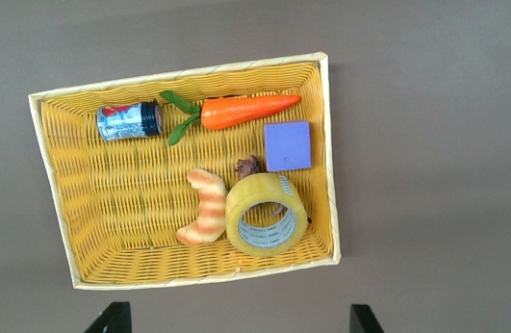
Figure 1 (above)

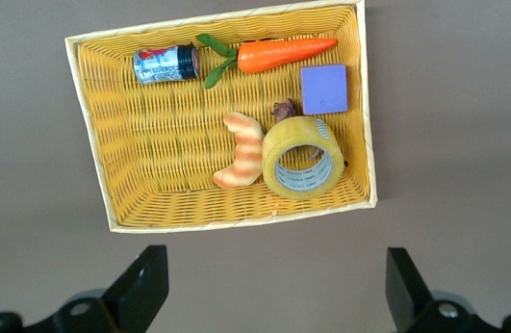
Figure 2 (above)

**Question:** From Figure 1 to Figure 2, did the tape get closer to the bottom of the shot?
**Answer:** No

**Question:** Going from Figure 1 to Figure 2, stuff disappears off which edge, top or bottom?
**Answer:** Top

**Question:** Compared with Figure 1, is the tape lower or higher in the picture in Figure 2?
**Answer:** Higher

